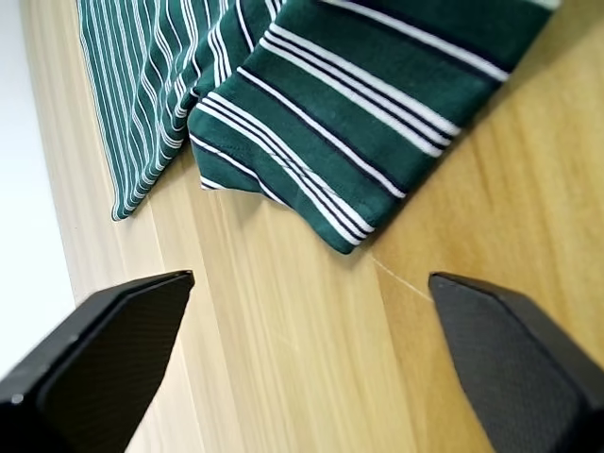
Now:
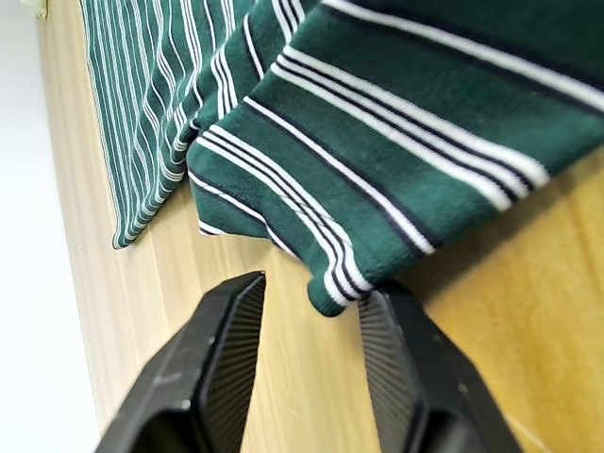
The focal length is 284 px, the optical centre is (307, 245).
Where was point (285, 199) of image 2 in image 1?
[273, 156]
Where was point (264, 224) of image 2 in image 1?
[257, 179]
